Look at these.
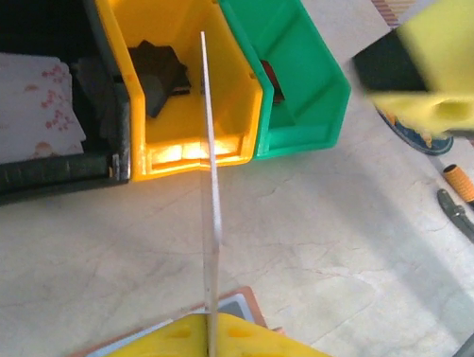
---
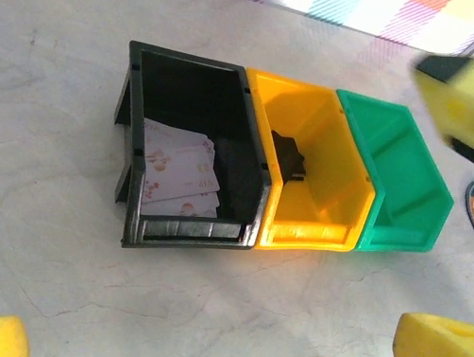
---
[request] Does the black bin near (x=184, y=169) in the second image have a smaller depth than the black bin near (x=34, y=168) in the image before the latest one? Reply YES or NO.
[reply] NO.
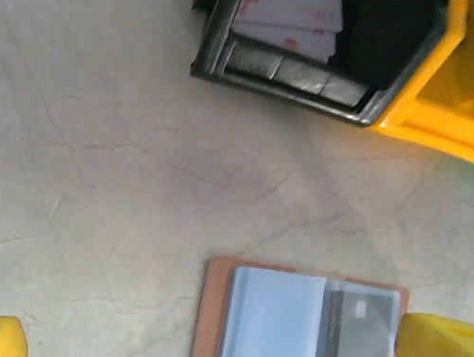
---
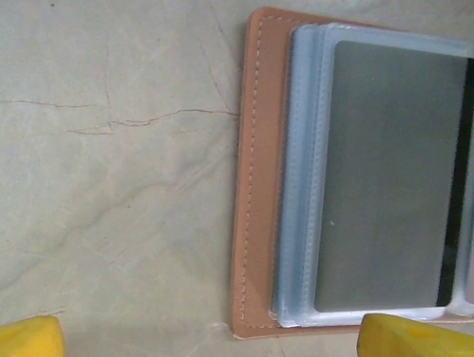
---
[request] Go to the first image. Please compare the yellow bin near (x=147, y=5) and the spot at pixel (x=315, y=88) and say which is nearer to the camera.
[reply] yellow bin near (x=147, y=5)
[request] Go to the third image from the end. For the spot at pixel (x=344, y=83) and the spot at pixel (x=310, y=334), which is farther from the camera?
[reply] spot at pixel (x=344, y=83)
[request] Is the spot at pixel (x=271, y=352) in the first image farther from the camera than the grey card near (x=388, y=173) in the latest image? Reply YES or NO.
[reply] NO.
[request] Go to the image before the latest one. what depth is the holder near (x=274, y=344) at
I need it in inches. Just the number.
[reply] 8.6
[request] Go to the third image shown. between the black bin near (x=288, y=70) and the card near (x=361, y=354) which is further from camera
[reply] card
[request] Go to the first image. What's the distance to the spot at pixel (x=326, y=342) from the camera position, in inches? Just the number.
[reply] 13.2
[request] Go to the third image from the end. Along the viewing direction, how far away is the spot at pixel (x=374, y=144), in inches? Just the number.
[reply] 20.4
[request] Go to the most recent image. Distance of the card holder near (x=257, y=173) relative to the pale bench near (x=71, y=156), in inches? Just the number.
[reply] 2.2
